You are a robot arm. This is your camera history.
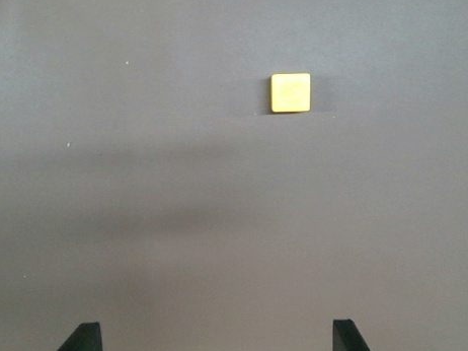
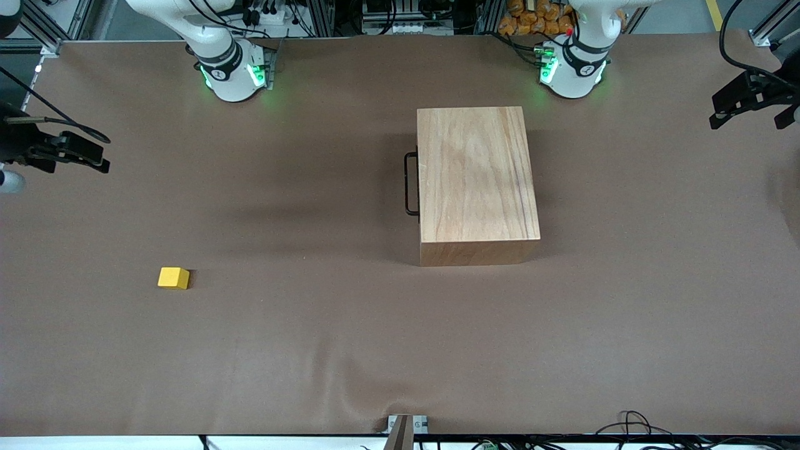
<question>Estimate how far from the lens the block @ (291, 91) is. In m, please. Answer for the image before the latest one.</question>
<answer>0.530</answer>
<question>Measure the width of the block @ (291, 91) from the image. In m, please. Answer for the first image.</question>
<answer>0.055</answer>
